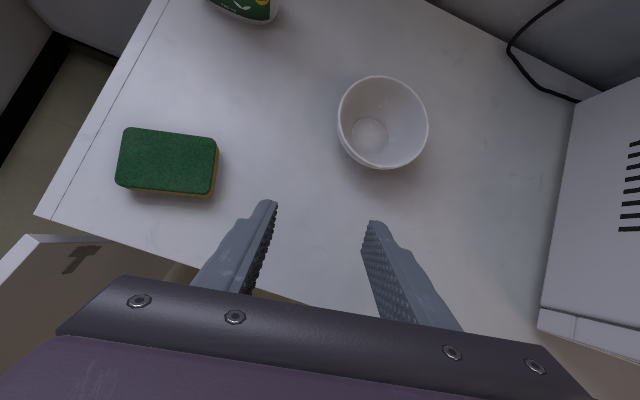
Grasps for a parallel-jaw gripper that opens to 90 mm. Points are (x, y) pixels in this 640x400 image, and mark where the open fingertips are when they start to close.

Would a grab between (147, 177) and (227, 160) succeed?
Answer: No

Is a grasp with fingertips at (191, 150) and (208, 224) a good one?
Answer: No

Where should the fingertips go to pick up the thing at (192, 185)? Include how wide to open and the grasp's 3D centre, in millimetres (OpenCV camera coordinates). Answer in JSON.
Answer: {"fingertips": [[167, 203], [179, 130]], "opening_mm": 87, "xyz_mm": [-169, -39, 336]}

